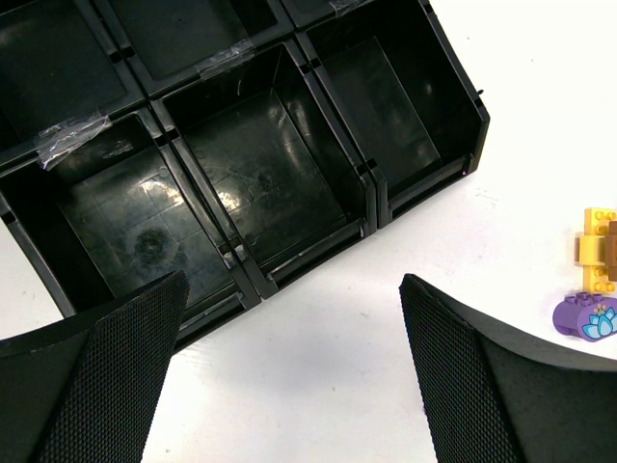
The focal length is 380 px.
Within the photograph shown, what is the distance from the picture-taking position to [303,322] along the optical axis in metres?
0.362

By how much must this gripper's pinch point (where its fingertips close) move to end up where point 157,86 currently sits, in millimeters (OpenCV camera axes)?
(-99, -121, 113)

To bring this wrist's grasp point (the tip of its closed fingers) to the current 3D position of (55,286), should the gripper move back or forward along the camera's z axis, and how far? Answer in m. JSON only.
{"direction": "forward", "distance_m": 0.102}

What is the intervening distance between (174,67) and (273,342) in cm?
26.9

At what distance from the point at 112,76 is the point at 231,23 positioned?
0.120m

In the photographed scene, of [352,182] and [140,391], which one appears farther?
[352,182]

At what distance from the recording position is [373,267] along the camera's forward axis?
376mm

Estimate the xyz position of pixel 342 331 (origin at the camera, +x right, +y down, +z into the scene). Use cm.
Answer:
(3.5, 9.5, 36.9)

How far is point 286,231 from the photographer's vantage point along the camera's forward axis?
1.180ft

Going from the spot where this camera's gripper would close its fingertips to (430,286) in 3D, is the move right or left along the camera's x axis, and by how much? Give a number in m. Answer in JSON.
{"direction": "right", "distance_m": 0.047}

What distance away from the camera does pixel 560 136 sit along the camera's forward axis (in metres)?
0.421

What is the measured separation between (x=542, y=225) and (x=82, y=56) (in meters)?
0.490

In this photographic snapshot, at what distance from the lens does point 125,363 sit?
102 millimetres

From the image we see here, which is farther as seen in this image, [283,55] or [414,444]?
[414,444]

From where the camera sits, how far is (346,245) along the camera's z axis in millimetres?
337

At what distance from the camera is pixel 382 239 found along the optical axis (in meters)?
0.379

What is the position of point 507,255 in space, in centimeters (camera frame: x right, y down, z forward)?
(21.6, 2.3, 40.4)

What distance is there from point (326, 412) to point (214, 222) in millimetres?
220

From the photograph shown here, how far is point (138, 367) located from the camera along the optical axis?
0.357ft

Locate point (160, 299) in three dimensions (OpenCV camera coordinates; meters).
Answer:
(-0.049, 0.022, 0.125)

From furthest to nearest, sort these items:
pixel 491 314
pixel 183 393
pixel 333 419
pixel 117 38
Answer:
1. pixel 491 314
2. pixel 333 419
3. pixel 183 393
4. pixel 117 38

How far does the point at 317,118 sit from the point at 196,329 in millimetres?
198

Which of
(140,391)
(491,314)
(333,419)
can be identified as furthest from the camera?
(491,314)

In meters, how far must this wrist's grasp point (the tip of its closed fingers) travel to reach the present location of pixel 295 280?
0.181

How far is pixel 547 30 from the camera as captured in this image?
1.384 ft

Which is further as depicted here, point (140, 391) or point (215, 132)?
point (215, 132)

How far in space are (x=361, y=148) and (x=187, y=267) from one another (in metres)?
0.186
